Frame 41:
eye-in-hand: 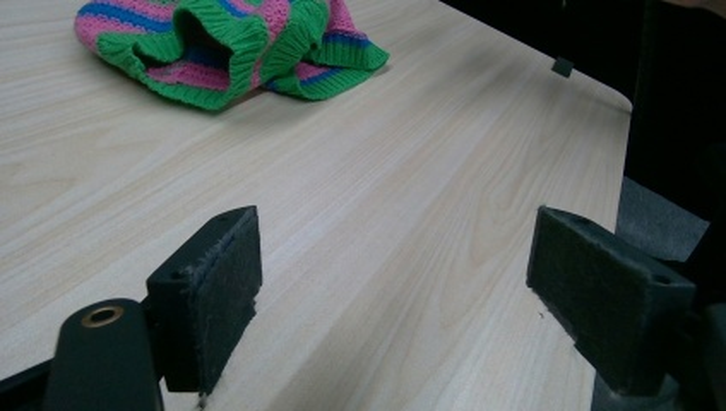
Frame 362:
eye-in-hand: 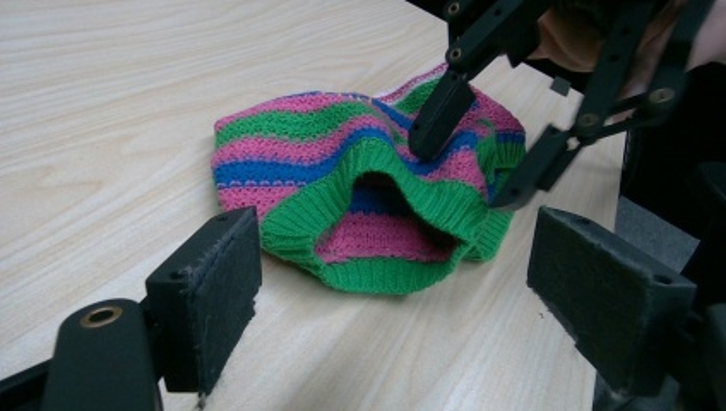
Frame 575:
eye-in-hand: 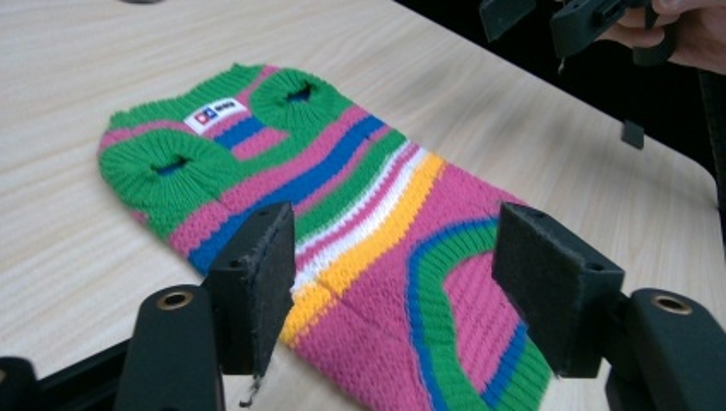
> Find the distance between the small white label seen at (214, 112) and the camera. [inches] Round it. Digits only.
9
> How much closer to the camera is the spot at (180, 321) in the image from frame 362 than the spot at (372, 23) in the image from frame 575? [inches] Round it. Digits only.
13
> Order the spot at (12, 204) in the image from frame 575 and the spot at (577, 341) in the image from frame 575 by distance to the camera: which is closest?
spot at (577, 341) in the image from frame 575
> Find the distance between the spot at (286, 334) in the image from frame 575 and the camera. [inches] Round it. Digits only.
6
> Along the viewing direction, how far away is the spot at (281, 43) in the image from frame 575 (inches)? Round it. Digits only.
13
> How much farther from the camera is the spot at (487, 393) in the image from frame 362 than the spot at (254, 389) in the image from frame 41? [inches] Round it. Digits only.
1
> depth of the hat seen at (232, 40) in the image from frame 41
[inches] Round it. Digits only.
8
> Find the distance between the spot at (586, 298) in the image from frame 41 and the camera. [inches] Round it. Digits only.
3
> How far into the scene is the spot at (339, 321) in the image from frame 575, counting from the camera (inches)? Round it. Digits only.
7
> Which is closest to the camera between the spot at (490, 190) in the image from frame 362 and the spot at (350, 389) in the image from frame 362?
spot at (350, 389) in the image from frame 362
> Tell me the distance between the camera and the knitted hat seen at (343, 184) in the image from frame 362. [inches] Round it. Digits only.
6
